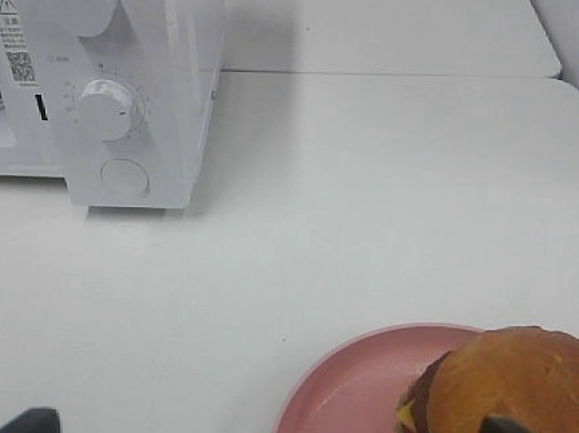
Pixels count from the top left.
Question: Width of the round button @ column 123, row 177 please. A rough figure will do.
Answer: 34 millimeters

